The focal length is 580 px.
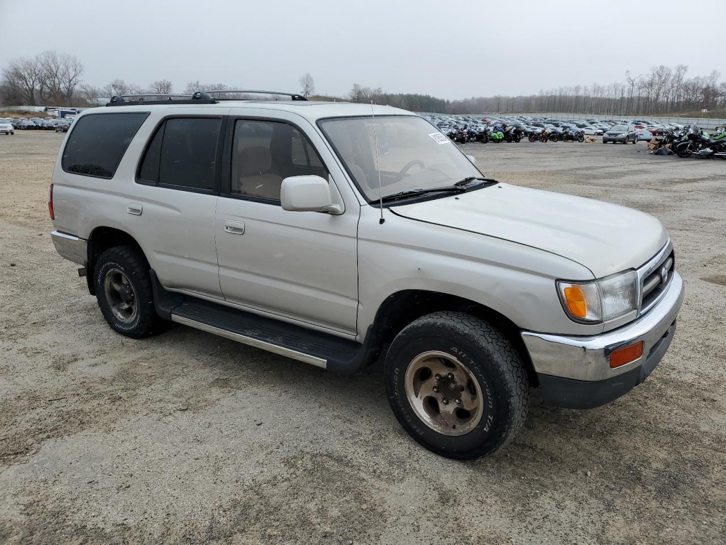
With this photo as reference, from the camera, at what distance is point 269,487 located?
117 inches

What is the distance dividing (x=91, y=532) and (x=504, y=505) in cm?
196

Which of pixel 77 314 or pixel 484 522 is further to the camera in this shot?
pixel 77 314

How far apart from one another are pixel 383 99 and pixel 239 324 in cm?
324

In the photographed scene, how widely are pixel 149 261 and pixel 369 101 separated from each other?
2127mm

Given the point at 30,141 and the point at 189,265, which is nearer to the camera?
the point at 189,265

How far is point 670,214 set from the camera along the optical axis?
35.9 feet

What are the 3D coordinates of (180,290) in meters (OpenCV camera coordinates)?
(-1.40, 0.14, 4.42)

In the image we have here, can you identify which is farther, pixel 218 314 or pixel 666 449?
pixel 218 314

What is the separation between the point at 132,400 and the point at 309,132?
214 cm

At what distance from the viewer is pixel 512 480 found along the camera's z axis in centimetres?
304

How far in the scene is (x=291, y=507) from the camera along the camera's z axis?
2820mm

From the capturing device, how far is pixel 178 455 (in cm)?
326

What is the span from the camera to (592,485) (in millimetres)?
2998

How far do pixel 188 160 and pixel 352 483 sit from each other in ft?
8.40

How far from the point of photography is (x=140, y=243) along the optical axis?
4484 mm

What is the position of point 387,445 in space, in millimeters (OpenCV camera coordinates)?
(140, 1009, 3354)

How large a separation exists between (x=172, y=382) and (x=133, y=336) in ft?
3.16

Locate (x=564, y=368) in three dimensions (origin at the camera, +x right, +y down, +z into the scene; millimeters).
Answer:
(967, 458, 2762)

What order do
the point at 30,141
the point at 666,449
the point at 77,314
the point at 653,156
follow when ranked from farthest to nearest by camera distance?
the point at 30,141 → the point at 653,156 → the point at 77,314 → the point at 666,449

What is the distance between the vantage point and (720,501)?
284 cm

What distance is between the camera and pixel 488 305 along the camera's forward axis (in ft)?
9.45

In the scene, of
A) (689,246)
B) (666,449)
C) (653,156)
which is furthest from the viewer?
(653,156)
